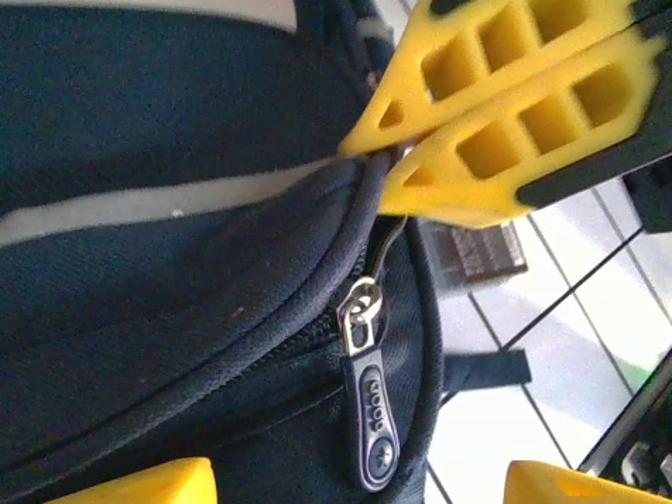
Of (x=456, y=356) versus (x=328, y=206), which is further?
(x=456, y=356)

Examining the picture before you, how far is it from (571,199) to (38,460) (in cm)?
47.1

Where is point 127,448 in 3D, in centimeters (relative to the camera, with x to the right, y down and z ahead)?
(-3.5, 3.3, 9.4)

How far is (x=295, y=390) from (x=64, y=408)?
43 mm

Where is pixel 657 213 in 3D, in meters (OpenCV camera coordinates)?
(0.093, -0.011, 0.159)

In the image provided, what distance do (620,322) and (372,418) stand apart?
410 millimetres

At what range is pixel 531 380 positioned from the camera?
0.384 meters

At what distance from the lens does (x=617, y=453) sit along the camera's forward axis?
397 mm

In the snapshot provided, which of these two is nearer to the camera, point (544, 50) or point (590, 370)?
point (544, 50)

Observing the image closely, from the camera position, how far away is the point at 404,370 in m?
0.136

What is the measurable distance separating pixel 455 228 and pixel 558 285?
113 mm

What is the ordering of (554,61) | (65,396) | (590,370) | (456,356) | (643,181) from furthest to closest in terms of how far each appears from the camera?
(590,370) > (456,356) > (643,181) > (554,61) > (65,396)

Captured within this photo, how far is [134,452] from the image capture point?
0.312 feet

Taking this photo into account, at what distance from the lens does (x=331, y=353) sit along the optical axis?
0.373ft

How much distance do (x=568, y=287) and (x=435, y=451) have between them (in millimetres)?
190

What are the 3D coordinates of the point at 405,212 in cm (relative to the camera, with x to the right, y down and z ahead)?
(1.6, -0.9, 13.2)

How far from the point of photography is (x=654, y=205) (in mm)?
159

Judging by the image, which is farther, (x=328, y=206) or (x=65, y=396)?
(x=328, y=206)

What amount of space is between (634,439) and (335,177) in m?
0.399

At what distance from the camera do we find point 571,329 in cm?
42.3

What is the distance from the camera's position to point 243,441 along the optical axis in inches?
4.26

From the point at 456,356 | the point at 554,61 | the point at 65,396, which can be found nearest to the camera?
the point at 65,396

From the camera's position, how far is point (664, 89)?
0.108 metres
